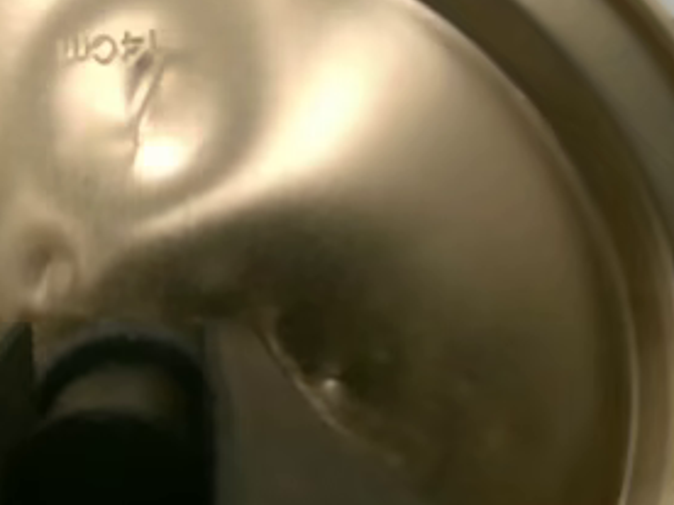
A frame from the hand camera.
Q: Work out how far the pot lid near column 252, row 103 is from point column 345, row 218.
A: 0.021 m
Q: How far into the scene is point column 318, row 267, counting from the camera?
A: 0.137 m
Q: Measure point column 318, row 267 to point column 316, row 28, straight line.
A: 0.034 m
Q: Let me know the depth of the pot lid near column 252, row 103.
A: 0.134 m
